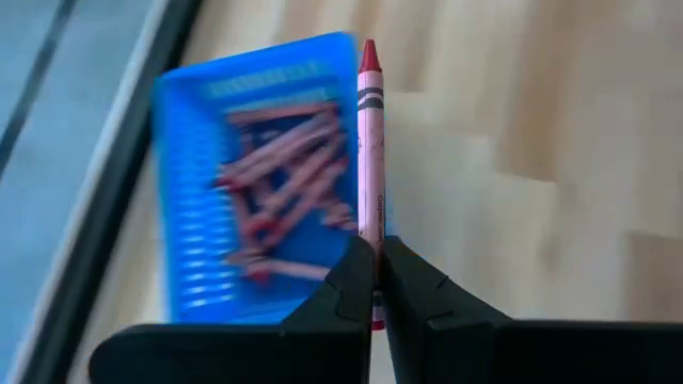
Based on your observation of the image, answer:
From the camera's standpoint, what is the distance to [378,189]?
10.2cm

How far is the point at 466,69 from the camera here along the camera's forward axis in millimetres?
237

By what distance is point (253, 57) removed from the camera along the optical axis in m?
0.196

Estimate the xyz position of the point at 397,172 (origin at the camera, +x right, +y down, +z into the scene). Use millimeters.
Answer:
(35, -15, 228)

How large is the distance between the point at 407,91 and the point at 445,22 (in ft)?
0.195

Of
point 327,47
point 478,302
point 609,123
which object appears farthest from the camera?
point 609,123

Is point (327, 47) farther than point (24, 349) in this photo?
No

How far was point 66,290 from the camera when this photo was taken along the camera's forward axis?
0.751ft

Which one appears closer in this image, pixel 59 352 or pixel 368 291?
pixel 368 291

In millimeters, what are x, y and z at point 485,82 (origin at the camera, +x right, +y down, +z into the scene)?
(95, -76, 233)

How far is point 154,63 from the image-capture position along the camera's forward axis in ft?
0.837

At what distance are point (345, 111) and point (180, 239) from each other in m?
0.125

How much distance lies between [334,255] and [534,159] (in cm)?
14.0

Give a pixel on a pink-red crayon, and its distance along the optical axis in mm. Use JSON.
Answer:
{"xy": [370, 160], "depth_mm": 102}

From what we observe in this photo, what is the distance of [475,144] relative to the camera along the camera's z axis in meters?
0.225

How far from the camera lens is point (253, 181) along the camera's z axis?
226mm

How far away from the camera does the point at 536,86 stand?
227 millimetres
